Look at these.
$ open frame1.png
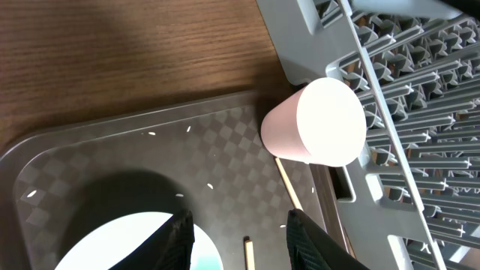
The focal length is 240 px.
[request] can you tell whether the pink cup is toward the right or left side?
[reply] Right.
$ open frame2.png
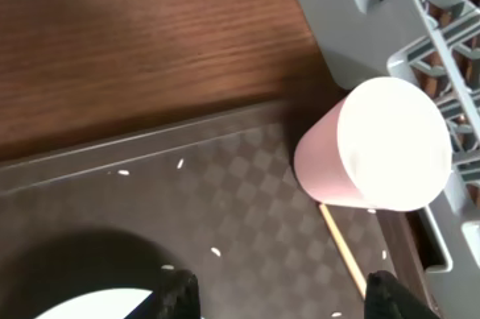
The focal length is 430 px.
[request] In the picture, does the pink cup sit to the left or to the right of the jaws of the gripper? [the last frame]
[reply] Right.
